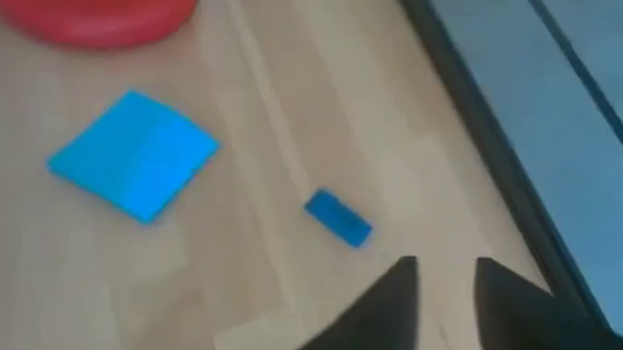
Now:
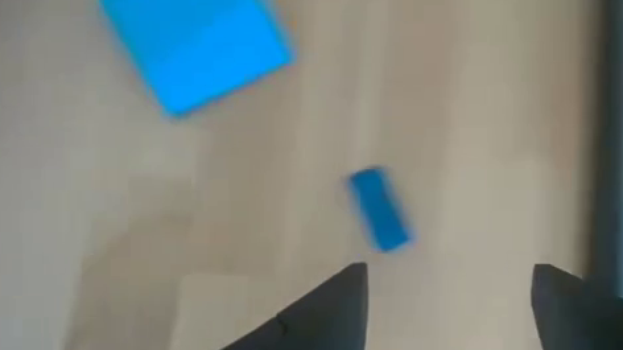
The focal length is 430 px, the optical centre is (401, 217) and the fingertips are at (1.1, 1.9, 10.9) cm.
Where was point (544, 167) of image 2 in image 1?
[436, 137]
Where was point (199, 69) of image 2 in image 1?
[152, 180]
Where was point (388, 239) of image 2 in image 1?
[355, 237]
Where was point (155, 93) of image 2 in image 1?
[125, 211]
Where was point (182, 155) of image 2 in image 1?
[167, 249]
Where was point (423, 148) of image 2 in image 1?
[347, 162]
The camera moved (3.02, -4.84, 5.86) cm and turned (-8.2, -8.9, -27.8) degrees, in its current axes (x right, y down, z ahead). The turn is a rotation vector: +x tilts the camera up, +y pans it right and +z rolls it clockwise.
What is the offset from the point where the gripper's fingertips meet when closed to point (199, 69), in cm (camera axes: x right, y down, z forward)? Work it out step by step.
Match in image 1: (152, 180)
Lens distortion: small
Without the rotation = (152, 180) rotated by (8.2, 8.9, 27.8) degrees = (282, 29)
Shift in x = 282 - 199 = 83 px
Pixels from centre = 282 - 401 = -119 px
Depth = (focal length * move right - pixels from centre * move ahead) / shift = (430 * 3.02 - (-119) * 5.86) / 83 = (1298.6 - (-697.34)) / 83 = 1995.94 / 83 = 24.0 cm
Right of the camera = (x - centre x) * depth / focal length = (199 - 401) * 24.0 / 430 = -11.3 cm
Down from the camera = (y - centre y) * depth / focal length = (69 - 217) * 24.0 / 430 = -8.3 cm
Offset = (right, down, depth) - fingertips = (-11.3, -8.3, 24.0) - (1.1, 1.9, 10.9) = (-12.4, -10.2, 13.1) cm
Is that point where the fingertips would close? no
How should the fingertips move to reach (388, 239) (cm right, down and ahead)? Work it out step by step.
Match in image 1: (355, 237)
Lens distortion: small
Without the rotation = (355, 237) rotated by (8.2, 8.9, 27.8) degrees = (430, 170)
Shift in y = 170 - 239 = -69 px
Pixels from centre = 170 - 217 = -47 px
Depth = (focal length * move down - pixels from centre * move ahead) / shift = (430 * (-4.84) - (-47) * 5.86) / (-69) = (-2081.2 - (-275.42)) / (-69) = -1805.78 / (-69) = 26.2 cm
Right of the camera = (x - centre x) * depth / focal length = (388 - 401) * 26.2 / 430 = -0.8 cm
Down from the camera = (y - centre y) * depth / focal length = (239 - 217) * 26.2 / 430 = 1.3 cm
Offset = (right, down, depth) - fingertips = (-0.8, 1.3, 26.2) - (1.1, 1.9, 10.9) = (-1.9, -0.6, 15.3) cm
Is that point where the fingertips would close? no
